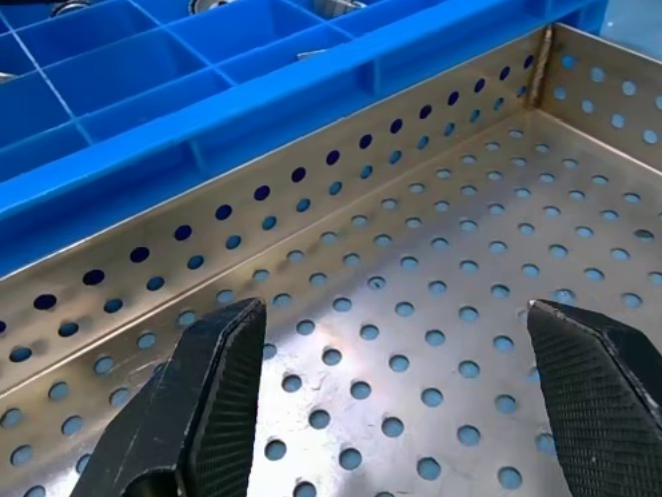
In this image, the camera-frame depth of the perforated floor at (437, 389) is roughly 158mm.
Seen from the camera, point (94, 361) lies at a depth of 174mm.
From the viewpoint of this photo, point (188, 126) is 152mm away.
